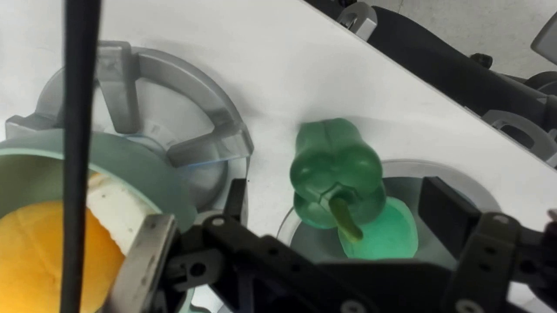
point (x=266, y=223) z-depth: 229 millimetres
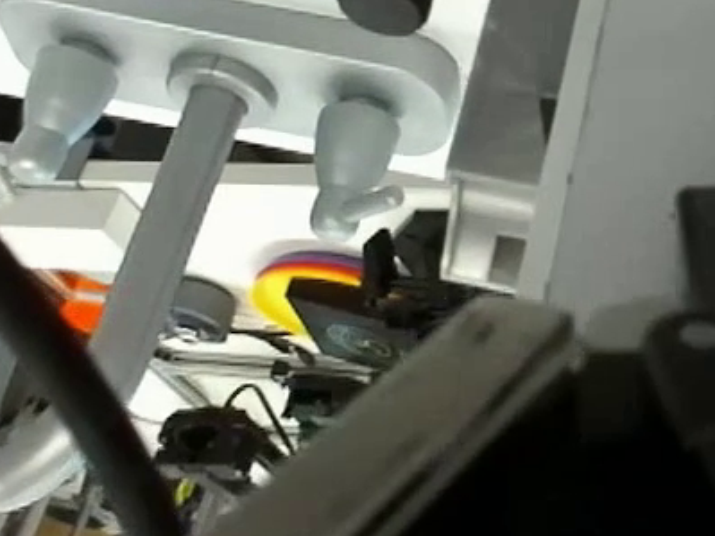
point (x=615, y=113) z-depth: 193 millimetres
